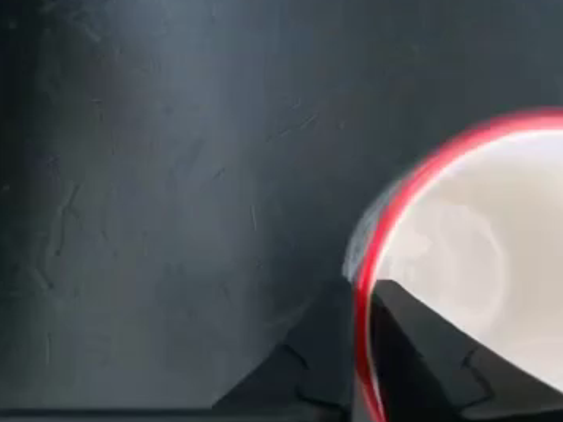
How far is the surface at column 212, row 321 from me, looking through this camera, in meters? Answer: 0.201 meters.
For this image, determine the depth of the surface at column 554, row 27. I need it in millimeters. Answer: 207 millimeters.
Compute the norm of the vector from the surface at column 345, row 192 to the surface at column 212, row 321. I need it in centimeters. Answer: 7.3 centimeters.
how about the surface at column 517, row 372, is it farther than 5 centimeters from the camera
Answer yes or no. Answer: Yes.
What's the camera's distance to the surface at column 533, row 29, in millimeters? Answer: 208 millimeters.
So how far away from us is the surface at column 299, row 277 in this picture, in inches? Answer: 8.0 inches.
